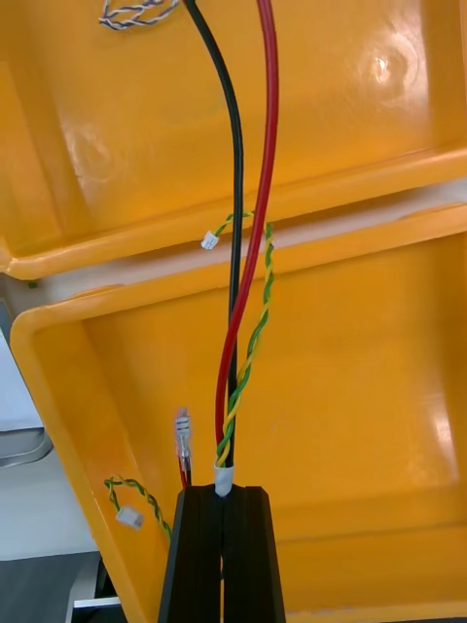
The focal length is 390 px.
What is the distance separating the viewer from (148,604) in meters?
0.33

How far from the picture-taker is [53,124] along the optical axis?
0.916ft

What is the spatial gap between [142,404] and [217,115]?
0.785 feet

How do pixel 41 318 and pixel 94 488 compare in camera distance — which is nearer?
pixel 41 318

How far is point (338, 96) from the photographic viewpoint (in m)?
0.26

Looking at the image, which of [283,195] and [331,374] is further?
[331,374]

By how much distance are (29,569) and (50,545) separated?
3.0 centimetres

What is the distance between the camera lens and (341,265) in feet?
0.95

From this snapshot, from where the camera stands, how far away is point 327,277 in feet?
0.96

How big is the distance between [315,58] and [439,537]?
406 millimetres

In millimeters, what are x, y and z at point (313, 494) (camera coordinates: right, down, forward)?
(81, 167, 348)

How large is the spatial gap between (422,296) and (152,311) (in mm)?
211

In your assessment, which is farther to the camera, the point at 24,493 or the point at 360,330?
the point at 24,493

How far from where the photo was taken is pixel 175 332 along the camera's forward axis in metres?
0.32

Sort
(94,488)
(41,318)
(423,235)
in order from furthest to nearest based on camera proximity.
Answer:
1. (94,488)
2. (41,318)
3. (423,235)

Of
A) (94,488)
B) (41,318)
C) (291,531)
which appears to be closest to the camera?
(41,318)

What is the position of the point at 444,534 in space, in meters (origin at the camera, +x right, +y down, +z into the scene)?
(0.198, 0.203, 0.344)

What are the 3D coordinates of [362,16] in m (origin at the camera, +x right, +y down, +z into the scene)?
(0.088, -0.190, 0.244)

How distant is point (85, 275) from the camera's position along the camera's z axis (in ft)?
1.03

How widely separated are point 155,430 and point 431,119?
0.32 meters

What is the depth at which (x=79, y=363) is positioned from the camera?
0.30 meters

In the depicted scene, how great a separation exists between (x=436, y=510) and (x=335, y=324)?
20.4 centimetres

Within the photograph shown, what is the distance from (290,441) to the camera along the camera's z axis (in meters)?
0.33
